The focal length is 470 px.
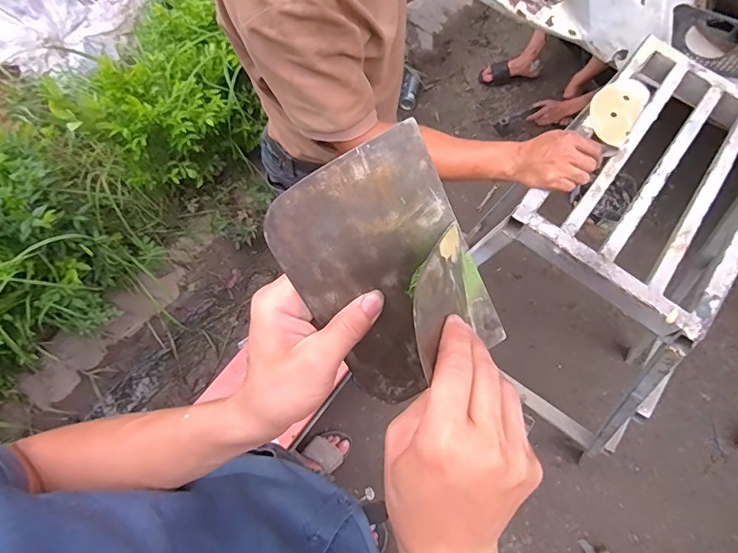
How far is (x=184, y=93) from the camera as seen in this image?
1399 millimetres

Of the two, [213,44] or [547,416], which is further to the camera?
[213,44]

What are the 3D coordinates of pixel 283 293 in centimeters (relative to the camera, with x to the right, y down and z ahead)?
(-5.5, 1.1, 30.6)

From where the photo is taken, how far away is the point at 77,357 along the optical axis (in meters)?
1.504

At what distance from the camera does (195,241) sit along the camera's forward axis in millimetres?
1663

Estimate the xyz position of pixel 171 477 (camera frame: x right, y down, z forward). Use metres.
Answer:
(-0.144, 0.148, 0.355)

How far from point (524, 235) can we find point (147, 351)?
1356mm

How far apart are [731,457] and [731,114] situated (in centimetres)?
117.4

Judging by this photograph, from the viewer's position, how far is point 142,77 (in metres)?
1.391

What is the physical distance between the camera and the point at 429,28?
2083 mm

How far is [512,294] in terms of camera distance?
1625 millimetres

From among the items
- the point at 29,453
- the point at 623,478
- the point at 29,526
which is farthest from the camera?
the point at 623,478

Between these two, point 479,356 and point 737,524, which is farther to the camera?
point 737,524

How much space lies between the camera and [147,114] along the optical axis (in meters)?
1.305

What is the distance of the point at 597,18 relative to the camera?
96.8 cm

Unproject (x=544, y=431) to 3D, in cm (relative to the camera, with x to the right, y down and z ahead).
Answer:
(54.7, 48.1, 143.1)

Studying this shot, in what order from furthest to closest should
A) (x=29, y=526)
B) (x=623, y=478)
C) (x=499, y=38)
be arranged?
(x=499, y=38) → (x=623, y=478) → (x=29, y=526)

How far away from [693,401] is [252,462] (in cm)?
149.6

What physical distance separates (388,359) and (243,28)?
443mm

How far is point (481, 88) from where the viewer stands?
1948 mm

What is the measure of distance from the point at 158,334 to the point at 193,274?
8.91 inches

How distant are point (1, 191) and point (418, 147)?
125.9 cm

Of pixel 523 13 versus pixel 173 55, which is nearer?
pixel 523 13
